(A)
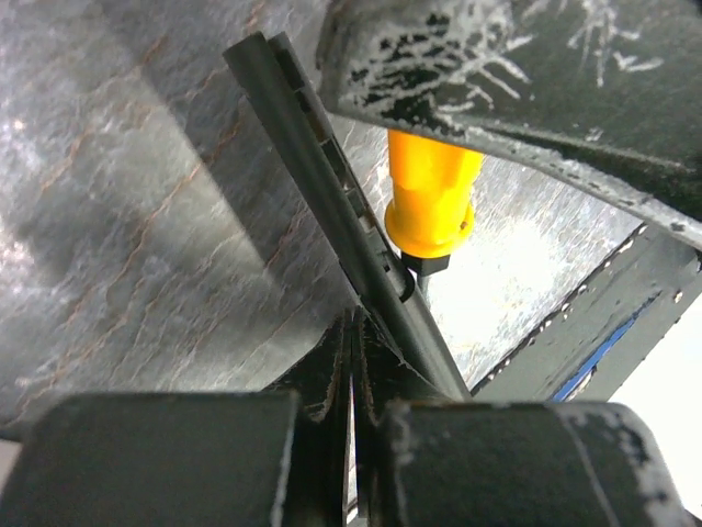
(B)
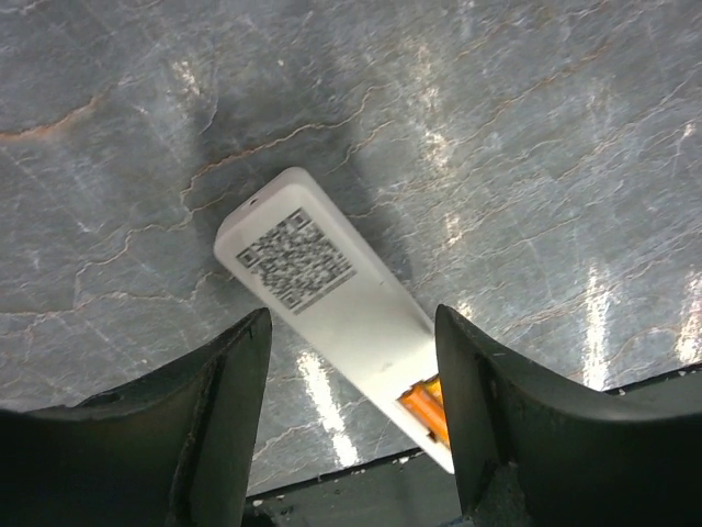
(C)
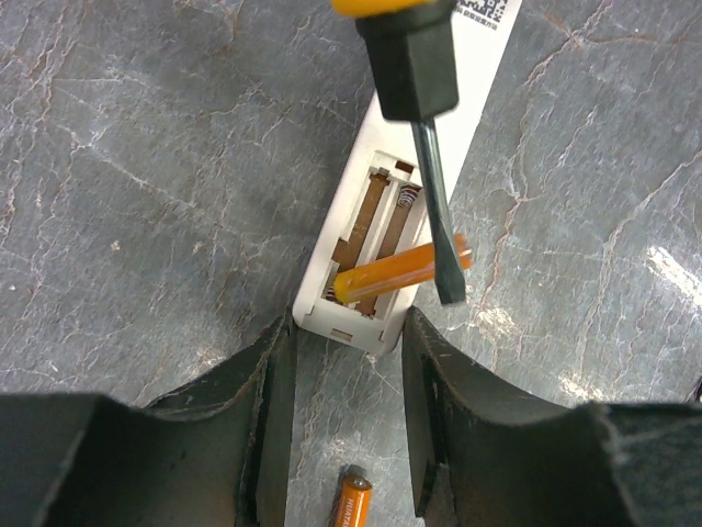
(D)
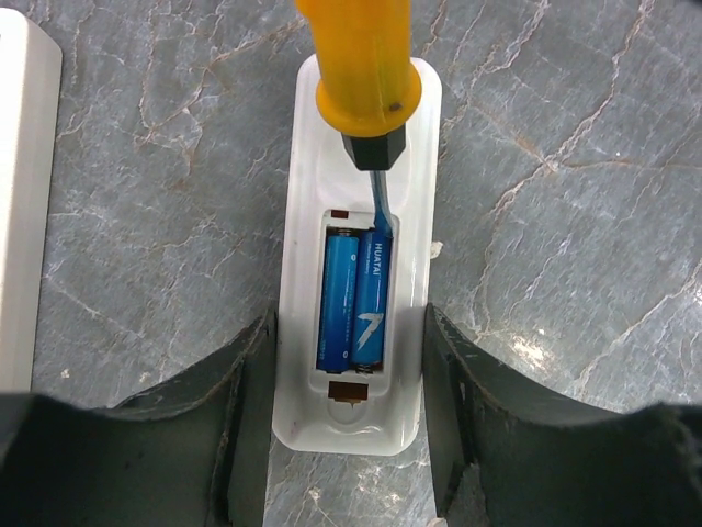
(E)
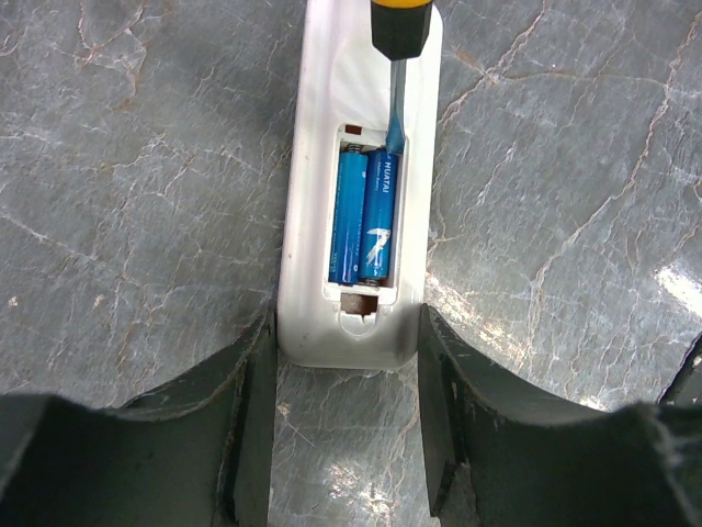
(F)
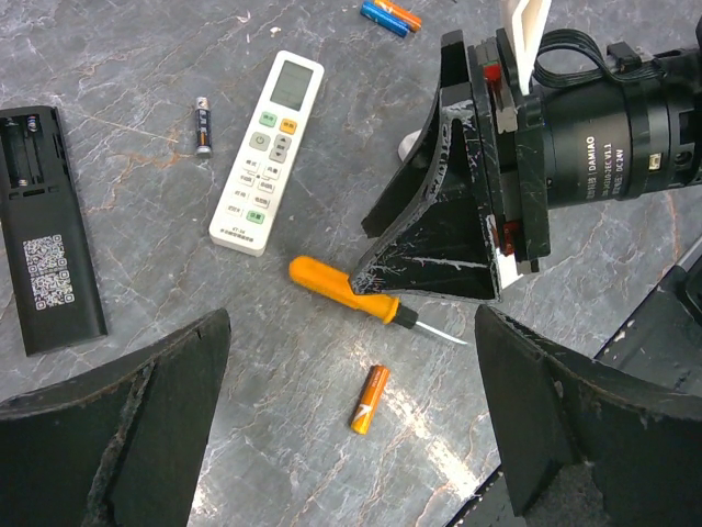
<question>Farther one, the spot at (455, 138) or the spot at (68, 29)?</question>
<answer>the spot at (68, 29)</answer>
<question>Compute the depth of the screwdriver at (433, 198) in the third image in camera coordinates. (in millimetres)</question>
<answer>90 mm</answer>
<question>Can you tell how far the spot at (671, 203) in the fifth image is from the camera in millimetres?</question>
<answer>180 mm</answer>
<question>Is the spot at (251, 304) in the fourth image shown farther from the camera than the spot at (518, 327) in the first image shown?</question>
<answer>no</answer>
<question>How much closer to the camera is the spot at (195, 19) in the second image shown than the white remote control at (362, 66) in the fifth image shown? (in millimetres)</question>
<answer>21 mm</answer>
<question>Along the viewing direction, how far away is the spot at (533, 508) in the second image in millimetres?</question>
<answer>72 mm</answer>
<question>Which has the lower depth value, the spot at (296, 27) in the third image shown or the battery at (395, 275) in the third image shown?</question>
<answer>the battery at (395, 275) in the third image shown</answer>
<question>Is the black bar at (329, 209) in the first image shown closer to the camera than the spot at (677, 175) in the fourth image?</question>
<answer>yes</answer>
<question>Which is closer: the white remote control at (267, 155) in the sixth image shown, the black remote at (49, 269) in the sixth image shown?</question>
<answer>the black remote</answer>
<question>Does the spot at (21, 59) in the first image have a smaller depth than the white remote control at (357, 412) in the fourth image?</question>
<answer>yes</answer>
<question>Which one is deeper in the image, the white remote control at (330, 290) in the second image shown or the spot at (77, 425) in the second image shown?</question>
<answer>the white remote control at (330, 290) in the second image shown</answer>
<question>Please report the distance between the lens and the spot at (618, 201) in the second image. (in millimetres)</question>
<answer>162 mm</answer>
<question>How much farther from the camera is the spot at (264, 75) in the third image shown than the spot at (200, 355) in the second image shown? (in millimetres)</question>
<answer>47 mm</answer>
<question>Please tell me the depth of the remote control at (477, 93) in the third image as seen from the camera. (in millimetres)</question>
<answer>138 mm</answer>
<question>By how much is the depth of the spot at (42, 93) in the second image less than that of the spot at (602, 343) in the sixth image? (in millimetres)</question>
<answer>212 mm</answer>
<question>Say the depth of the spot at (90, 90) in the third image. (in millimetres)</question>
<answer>140 mm</answer>
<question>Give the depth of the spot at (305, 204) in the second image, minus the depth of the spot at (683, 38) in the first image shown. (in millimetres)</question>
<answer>80 mm</answer>
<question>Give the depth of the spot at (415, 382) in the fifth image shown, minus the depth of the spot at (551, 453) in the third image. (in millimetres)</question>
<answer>118 mm</answer>
